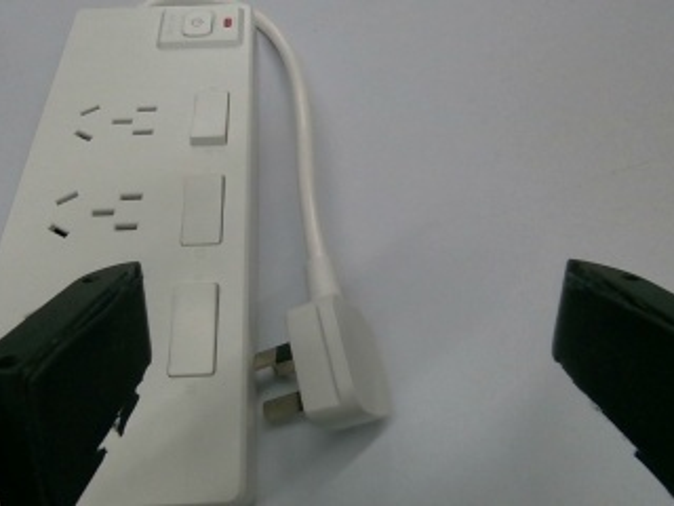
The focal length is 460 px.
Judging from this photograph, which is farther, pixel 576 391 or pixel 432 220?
pixel 432 220

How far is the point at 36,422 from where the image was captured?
57 millimetres

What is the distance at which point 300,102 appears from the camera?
194 millimetres

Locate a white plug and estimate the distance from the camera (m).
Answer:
(331, 365), 0.126 m

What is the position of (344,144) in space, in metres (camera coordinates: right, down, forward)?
(0.003, -0.050, 0.211)

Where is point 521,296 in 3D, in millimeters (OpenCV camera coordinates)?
(70, 16, 179)

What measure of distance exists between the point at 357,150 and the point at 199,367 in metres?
0.122

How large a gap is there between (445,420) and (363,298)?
5.1cm

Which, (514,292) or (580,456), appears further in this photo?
(514,292)

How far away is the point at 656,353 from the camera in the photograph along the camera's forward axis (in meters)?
0.074

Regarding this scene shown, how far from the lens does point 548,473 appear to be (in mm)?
149

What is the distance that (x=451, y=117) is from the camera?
22.3 centimetres

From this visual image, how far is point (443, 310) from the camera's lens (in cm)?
17.4

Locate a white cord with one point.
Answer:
(304, 148)

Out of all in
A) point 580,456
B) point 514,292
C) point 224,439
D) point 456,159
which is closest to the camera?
point 224,439

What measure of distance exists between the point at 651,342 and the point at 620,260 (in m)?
0.132

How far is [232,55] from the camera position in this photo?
0.658 ft

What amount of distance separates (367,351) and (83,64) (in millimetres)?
173

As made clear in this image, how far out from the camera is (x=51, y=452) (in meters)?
0.060
